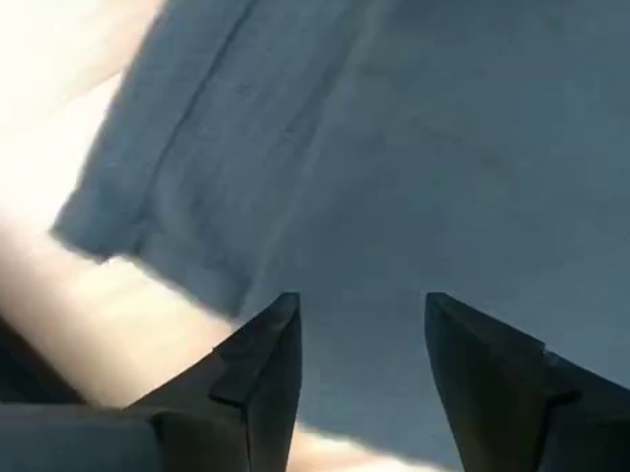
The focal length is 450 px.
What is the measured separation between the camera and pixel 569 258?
108 millimetres

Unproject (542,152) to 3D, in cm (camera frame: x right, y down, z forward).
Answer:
(5.0, -1.8, 9.7)

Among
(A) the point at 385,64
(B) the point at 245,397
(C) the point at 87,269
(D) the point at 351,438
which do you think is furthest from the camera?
(D) the point at 351,438

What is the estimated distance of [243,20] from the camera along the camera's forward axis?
8.7cm

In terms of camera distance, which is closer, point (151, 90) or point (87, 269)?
point (151, 90)

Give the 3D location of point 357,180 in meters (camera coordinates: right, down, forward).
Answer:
(0.010, -0.012, 0.101)

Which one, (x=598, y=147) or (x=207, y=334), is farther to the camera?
(x=207, y=334)

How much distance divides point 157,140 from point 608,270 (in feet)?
0.366

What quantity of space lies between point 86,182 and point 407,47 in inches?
3.05

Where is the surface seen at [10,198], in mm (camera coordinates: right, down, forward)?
(-73, -9, 108)

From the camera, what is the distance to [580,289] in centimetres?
11.1

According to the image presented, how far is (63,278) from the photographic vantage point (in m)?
0.119

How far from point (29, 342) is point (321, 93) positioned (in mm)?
110

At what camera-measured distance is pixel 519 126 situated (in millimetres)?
94

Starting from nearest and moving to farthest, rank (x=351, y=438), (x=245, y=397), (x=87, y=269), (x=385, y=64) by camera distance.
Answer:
(x=245, y=397) → (x=385, y=64) → (x=87, y=269) → (x=351, y=438)

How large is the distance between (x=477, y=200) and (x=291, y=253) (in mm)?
45

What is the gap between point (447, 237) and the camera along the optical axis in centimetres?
10.7

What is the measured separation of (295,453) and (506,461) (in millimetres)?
96

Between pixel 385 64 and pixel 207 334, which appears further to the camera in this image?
pixel 207 334

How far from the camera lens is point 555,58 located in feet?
0.288

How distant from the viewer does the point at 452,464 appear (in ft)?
0.489

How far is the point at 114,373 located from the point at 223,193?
0.235 ft

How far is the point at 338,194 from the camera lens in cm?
10.3
